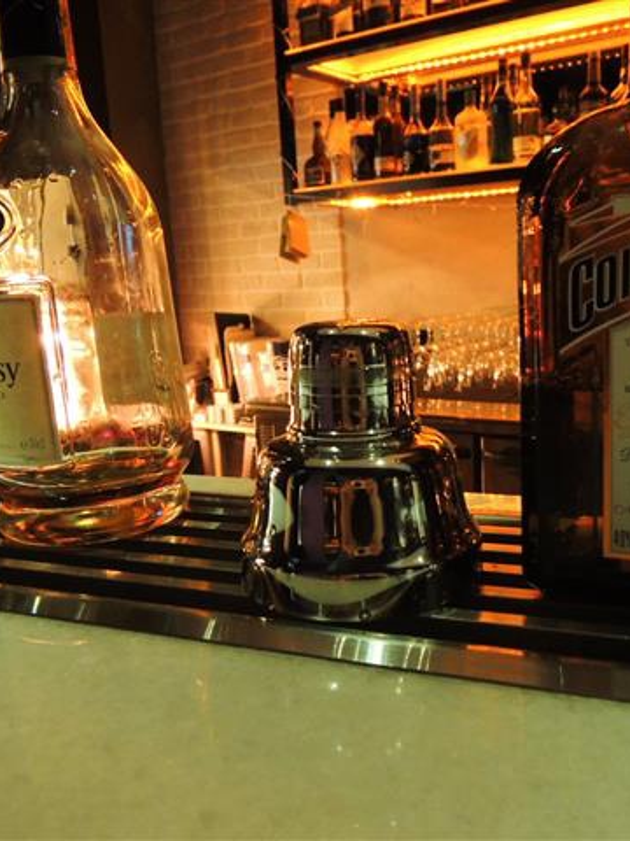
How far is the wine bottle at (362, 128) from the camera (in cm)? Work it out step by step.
Opposite edges: (362, 86), (364, 180)
Real size ≈ 31.2 cm
Size in pixels = √((364 − 362)² + (180 − 86)²) = 94 px
Focal length ≈ 780 px
Distance from the camera = focal length × real size / size in pixels = 780 × 31.2 / 94 = 258.9 cm
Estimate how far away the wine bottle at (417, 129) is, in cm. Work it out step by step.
Opposite edges: (414, 85), (417, 173)
Real size ≈ 28.4 cm
Size in pixels = √((417 − 414)² + (173 − 85)²) = 88 px
Distance from the camera = focal length × real size / size in pixels = 780 × 28.4 / 88 = 251.7 cm
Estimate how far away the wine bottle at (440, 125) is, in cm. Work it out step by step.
Opposite edges: (439, 82), (442, 171)
Real size ≈ 28.0 cm
Size in pixels = √((442 − 439)² + (171 − 82)²) = 89 px
Distance from the camera = focal length × real size / size in pixels = 780 × 28.0 / 89 = 245.4 cm
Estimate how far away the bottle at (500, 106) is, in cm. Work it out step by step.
Opposite edges: (501, 60), (501, 164)
Real size ≈ 31.0 cm
Size in pixels = 164 − 60 = 104 px
Distance from the camera = focal length × real size / size in pixels = 780 × 31.0 / 104 = 232.5 cm
